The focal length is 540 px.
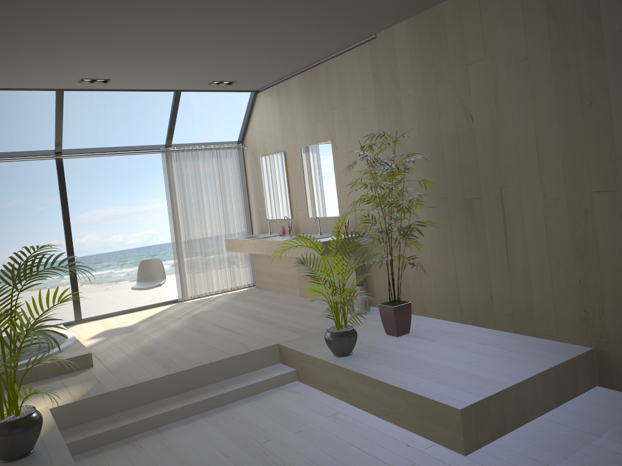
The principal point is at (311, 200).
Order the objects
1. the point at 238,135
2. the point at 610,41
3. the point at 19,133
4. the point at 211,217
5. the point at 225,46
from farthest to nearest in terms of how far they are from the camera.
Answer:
the point at 238,135, the point at 19,133, the point at 211,217, the point at 225,46, the point at 610,41

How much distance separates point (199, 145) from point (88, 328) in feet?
9.20

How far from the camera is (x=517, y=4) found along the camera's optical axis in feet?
12.9

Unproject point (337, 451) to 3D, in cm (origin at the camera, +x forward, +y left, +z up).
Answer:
(322, -16, -150)

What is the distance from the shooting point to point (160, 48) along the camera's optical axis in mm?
4928

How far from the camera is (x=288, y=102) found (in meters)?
6.73

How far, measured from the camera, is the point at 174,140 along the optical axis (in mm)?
17285

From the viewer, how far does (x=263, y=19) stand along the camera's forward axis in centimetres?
443

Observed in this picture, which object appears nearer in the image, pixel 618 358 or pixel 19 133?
pixel 618 358

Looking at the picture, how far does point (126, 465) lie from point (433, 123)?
3517 mm

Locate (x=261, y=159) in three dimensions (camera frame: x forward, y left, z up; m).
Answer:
(7.43, 0.68, 0.57)

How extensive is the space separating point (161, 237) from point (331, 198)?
12060 mm

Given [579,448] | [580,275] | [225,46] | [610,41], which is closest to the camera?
[579,448]

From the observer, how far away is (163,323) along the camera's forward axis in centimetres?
610

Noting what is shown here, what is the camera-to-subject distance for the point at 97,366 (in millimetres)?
4663

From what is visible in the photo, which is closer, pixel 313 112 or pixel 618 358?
pixel 618 358

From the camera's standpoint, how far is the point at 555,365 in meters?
3.48

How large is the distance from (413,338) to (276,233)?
3117 millimetres

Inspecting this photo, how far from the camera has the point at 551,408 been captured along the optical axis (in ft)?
11.3

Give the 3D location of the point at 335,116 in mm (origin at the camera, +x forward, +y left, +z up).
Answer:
(5941, -272, 935)

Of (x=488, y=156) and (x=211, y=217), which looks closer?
(x=488, y=156)

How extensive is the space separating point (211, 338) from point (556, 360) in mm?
3065

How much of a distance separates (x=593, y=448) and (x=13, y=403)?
126 inches
